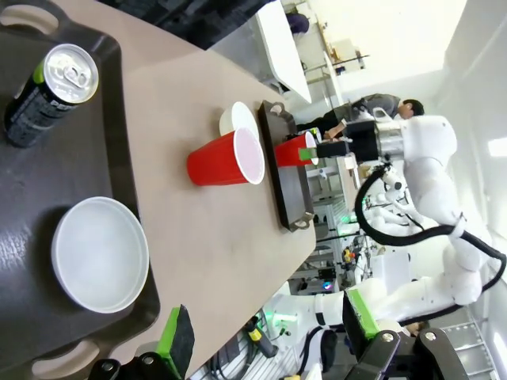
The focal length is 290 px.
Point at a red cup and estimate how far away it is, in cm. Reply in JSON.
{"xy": [231, 160], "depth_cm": 41.9}
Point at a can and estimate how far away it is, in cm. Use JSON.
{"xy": [62, 82], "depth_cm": 18.4}
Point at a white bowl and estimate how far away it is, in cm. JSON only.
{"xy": [99, 249], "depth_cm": 29.6}
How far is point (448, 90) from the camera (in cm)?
319.1
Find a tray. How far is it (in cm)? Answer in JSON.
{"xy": [80, 161], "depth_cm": 29.9}
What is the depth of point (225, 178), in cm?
45.0
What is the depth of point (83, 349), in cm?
25.5
